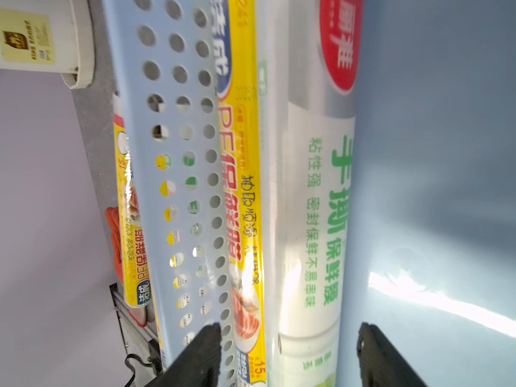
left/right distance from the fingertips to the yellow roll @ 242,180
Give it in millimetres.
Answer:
left 26
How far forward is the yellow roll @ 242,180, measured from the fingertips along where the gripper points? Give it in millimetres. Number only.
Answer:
71
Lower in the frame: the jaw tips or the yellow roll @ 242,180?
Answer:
the jaw tips
